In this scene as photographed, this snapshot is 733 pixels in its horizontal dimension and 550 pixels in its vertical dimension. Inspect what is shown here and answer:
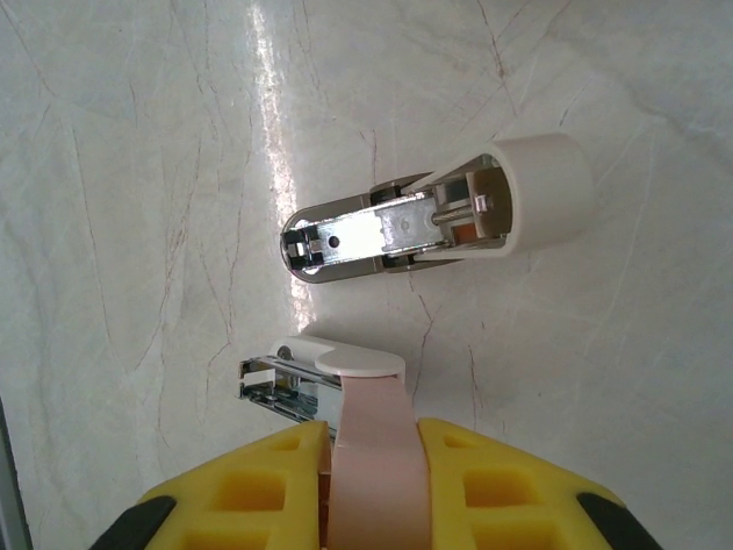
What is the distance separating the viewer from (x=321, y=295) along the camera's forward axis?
0.567 feet

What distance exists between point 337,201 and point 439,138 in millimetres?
40

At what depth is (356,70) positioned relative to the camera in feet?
0.51

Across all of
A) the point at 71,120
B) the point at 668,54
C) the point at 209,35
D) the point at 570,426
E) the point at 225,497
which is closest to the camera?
the point at 225,497

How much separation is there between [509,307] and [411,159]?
5.9 cm

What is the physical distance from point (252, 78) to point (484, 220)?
123 millimetres

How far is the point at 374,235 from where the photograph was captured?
0.465 feet

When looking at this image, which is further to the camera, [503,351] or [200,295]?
[200,295]

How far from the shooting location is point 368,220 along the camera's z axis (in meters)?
0.14

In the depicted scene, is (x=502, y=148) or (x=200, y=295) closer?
(x=502, y=148)

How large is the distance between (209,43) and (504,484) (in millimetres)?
180

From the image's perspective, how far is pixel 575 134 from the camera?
136 mm

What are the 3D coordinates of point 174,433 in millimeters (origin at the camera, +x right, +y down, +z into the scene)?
(-89, 73, 208)

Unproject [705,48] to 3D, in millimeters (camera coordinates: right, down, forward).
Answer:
(91, -61, 123)

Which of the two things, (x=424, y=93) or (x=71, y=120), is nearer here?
(x=424, y=93)

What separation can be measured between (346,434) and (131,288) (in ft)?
0.54

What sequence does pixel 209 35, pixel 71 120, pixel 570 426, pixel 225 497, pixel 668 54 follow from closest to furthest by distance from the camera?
1. pixel 225 497
2. pixel 668 54
3. pixel 570 426
4. pixel 209 35
5. pixel 71 120

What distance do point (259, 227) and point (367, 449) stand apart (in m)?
0.12

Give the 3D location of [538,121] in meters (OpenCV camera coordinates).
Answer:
(0.052, -0.047, 0.139)

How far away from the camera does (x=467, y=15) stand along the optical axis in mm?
142

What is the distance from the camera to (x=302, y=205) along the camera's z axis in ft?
0.56

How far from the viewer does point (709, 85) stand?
0.12 m

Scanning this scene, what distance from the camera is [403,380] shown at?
12.3 centimetres
